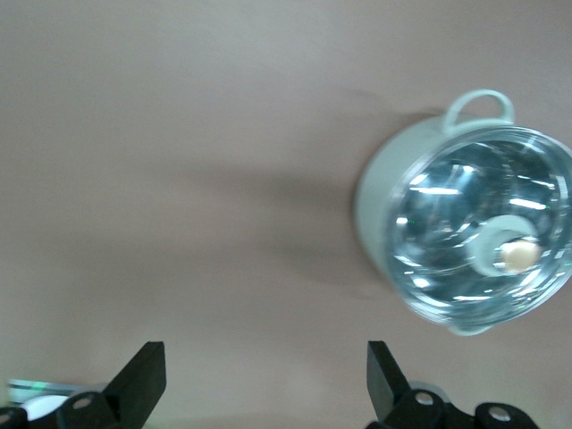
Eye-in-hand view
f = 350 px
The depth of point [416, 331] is 60.3 cm.
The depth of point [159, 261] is 52.6 cm.
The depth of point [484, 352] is 63.0 cm.
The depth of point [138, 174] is 48.0 cm.
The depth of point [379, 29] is 43.7 cm.
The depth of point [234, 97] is 45.4 cm.
